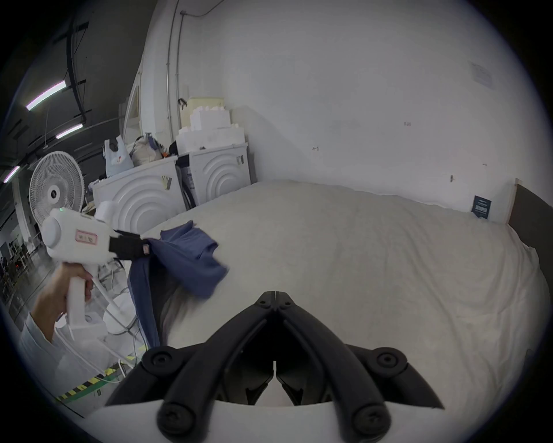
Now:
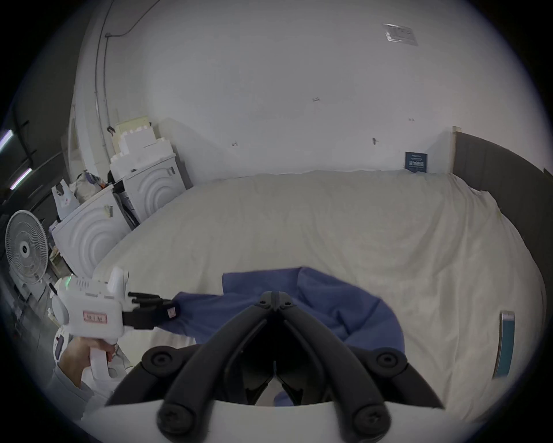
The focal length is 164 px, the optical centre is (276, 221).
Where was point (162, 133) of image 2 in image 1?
[235, 120]
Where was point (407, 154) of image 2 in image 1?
[476, 198]
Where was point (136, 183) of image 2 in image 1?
[202, 162]
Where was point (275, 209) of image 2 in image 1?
[373, 228]
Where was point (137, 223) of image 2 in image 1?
[194, 205]
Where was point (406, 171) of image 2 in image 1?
[473, 215]
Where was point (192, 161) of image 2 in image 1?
[263, 156]
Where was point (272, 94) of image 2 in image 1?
[364, 108]
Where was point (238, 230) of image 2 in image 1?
[340, 242]
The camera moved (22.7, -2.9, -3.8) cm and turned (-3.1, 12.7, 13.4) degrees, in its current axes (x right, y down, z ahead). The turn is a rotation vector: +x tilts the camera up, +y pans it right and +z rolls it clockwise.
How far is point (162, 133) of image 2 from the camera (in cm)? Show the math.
Match in image 1: (235, 120)
Lens distortion: too large to triangulate
Depth ≈ 128.9 cm
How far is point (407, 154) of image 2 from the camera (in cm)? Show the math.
Match in image 1: (476, 198)
Lens distortion: too large to triangulate
Depth ≈ 77.7 cm
